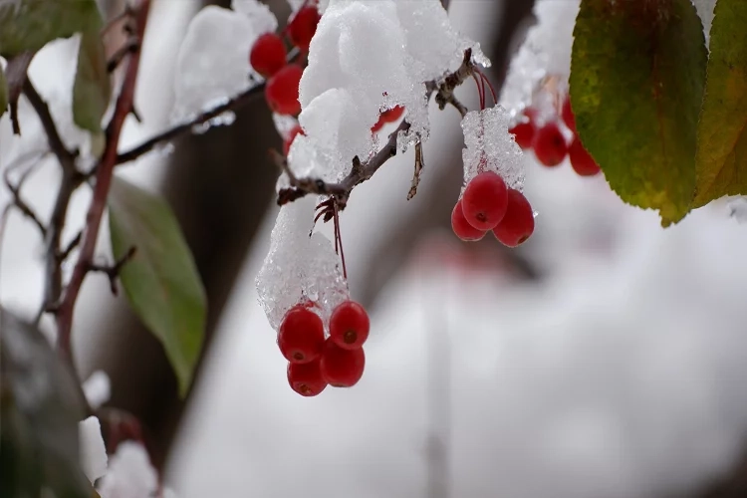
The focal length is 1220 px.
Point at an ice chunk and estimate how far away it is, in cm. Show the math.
Pixel: (300, 266)
Edges: (277, 329), (298, 200)
Apparent size = √((298 − 277)² + (329 − 200)²) = 131 px
True size ≈ 2.2 cm
Distance from the camera = focal length × true size ÷ apparent size = 1220 × 2.2 ÷ 131 = 20.5 cm
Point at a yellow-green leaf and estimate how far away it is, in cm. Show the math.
Pixel: (158, 275)
Edges: (123, 179), (190, 382)
Apparent size = √((190 − 123)² + (382 − 179)²) = 214 px
True size ≈ 5.3 cm
Distance from the camera = focal length × true size ÷ apparent size = 1220 × 5.3 ÷ 214 = 30.2 cm
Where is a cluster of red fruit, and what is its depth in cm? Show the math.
Pixel: (322, 351)
Edges: (288, 377), (366, 313)
Apparent size = √((366 − 288)² + (377 − 313)²) = 101 px
True size ≈ 1.7 cm
Distance from the camera = focal length × true size ÷ apparent size = 1220 × 1.7 ÷ 101 = 20.5 cm
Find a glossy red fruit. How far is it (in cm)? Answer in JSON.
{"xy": [301, 336], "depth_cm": 20.7}
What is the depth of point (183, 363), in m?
0.294
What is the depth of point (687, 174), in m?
0.211
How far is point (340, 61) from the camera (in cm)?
19.6
